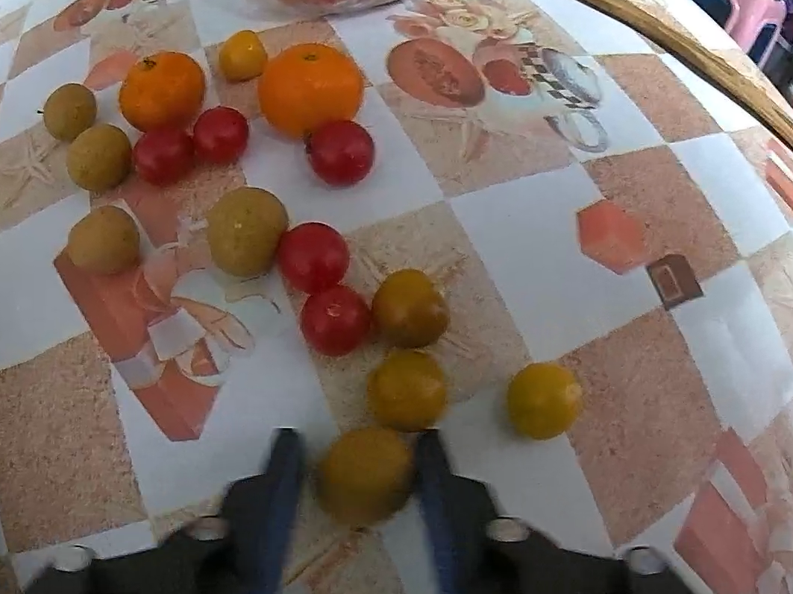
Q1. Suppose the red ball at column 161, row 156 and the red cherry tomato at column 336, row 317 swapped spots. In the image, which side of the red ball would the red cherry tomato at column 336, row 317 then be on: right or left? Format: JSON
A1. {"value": "left"}

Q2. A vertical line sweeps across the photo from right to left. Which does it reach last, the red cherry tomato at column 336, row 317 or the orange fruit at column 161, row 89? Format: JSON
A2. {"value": "the orange fruit"}

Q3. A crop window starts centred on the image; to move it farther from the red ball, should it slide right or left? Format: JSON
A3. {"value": "right"}

